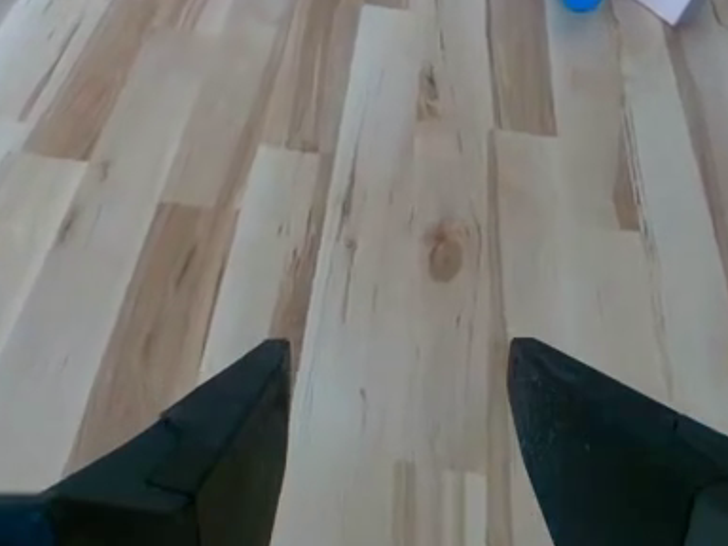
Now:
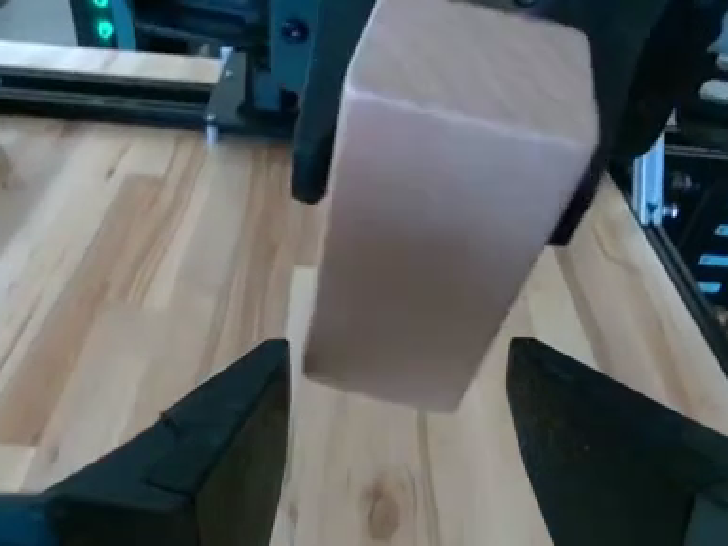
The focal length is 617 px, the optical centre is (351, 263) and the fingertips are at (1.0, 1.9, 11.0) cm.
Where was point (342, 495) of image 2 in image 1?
[403, 234]
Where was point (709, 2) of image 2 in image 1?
out of view
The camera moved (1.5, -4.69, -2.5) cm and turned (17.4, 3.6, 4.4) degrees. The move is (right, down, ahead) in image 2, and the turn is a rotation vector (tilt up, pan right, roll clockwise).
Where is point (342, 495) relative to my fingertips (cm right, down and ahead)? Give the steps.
Match in image 1: (403, 234)
Lens distortion: small
With the camera's turn undone = (403, 234) rotated by (-17.4, -3.6, -4.4) degrees = (370, 422)
Parallax in y = 422 − 495 = -73 px
Pixels from centre = 422 − 263 = 159 px
Depth = (focal length × move down − pixels from centre × move ahead) ÷ parallax = (617 × (-4.69) − 159 × (-2.5)) ÷ (-73) = (-2893.73 − (-397.5)) ÷ (-73) = -2496.23 ÷ (-73) = 34.2 cm
Right of the camera = (x − centre x) × depth ÷ focal length = (342 − 351) × 34.2 ÷ 617 = -0.5 cm
Down from the camera = (y − centre y) × depth ÷ focal length = (495 − 263) × 34.2 ÷ 617 = 12.9 cm
From the fingertips = (right, down, depth) − fingertips = (-0.5, 12.9, 34.2) − (1.0, 1.9, 11.0) = (-1.5, 11.0, 23.2) cm
Is that point where the fingertips would close? no
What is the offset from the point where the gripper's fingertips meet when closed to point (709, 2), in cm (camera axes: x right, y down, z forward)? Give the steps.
Match in image 1: out of view, so can't triangulate
Estimated depth ≈ 14.1 cm
Right of the camera ≈ 8.3 cm
Down from the camera ≈ -6.1 cm
From the fingertips = (right, down, depth) − fingertips = (8.3, -6.1, 14.1) − (1.0, 1.9, 11.0) = (7.3, -8.0, 3.1) cm
Is that point where the fingertips would close? no
